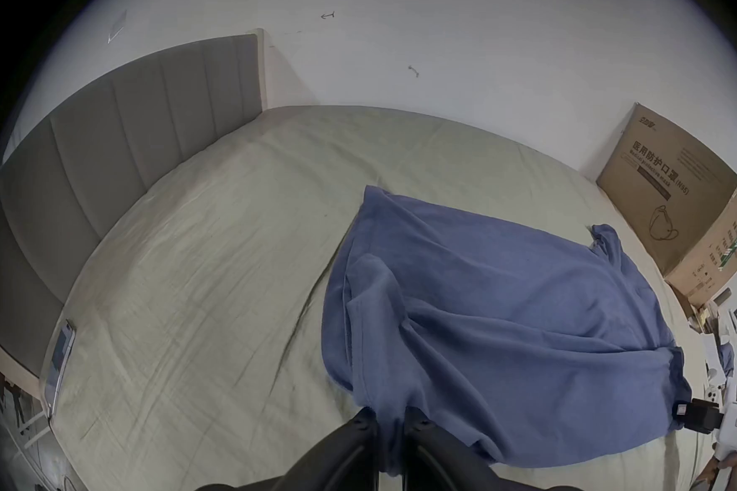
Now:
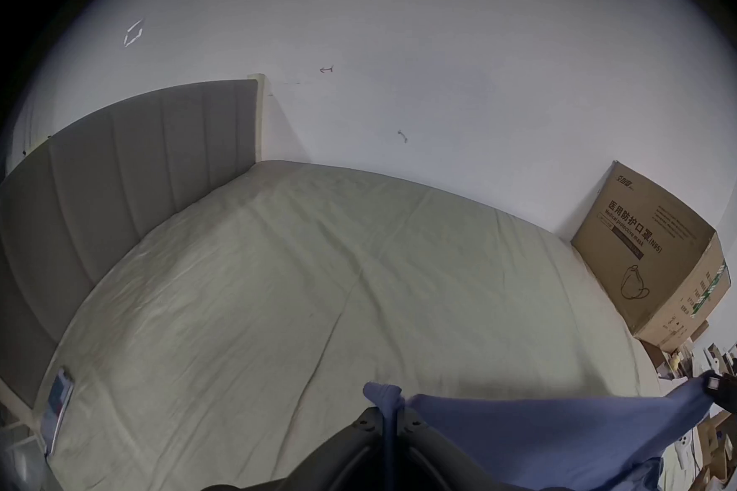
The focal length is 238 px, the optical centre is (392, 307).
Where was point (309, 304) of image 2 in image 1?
[324, 206]
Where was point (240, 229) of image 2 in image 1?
[250, 158]
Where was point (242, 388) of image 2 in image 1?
[246, 289]
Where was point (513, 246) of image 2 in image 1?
[538, 173]
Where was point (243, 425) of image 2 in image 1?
[243, 327]
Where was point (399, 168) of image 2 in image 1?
[413, 102]
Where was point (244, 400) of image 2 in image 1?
[246, 301]
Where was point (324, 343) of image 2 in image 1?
[340, 238]
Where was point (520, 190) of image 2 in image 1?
[541, 125]
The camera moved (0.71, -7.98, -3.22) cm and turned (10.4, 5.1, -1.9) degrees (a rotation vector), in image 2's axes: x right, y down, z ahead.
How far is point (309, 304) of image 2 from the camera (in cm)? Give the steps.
Match in image 1: (324, 206)
Lens distortion: too large to triangulate
Depth by eye ≈ 33.5 cm
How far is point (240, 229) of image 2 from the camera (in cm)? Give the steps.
Match in image 1: (250, 158)
Lens distortion: too large to triangulate
Depth by eye ≈ 42.4 cm
